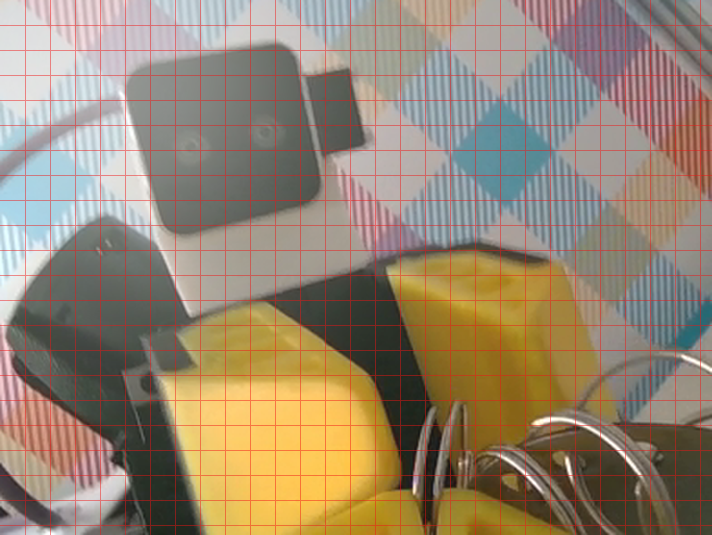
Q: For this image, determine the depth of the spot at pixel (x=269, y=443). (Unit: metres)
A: ~0.102 m
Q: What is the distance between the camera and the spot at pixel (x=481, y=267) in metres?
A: ~0.149 m
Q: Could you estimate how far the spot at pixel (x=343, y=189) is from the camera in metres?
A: ~0.771 m
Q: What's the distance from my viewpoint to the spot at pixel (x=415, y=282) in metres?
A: ~0.151 m
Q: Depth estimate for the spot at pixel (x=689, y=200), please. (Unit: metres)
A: ~0.810 m
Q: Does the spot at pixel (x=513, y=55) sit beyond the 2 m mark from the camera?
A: No
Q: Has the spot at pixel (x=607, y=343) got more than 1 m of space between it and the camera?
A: No
